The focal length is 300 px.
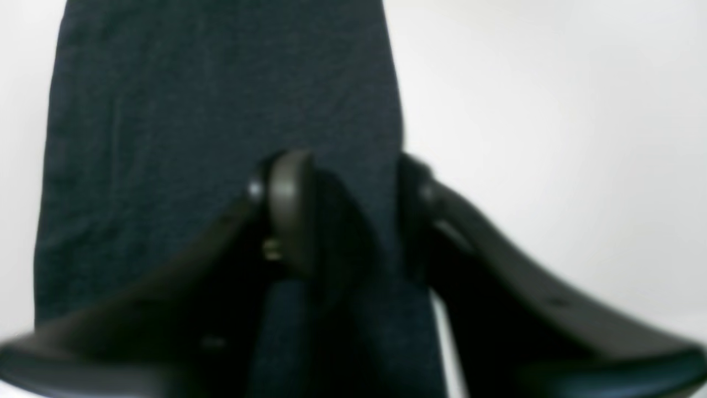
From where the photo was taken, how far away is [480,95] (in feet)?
0.430

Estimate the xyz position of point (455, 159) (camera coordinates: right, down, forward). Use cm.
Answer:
(4.3, -1.7, 12.9)

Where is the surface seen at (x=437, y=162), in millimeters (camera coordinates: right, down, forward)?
(35, -16, 129)

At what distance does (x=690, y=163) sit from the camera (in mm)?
124

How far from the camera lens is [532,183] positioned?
127mm

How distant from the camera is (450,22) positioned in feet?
0.442

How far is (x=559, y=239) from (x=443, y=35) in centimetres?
10.0

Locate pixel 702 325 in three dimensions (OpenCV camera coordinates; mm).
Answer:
(139, 51, 118)

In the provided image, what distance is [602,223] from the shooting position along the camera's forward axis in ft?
0.407

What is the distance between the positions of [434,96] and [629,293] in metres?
0.113

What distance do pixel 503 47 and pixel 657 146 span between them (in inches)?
3.02

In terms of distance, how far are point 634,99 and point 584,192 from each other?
1.83 inches

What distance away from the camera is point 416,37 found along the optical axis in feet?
0.440

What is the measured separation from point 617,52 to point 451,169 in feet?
0.294

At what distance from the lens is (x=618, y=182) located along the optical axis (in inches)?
4.93

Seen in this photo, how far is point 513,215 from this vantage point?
126mm

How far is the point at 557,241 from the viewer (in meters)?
0.124
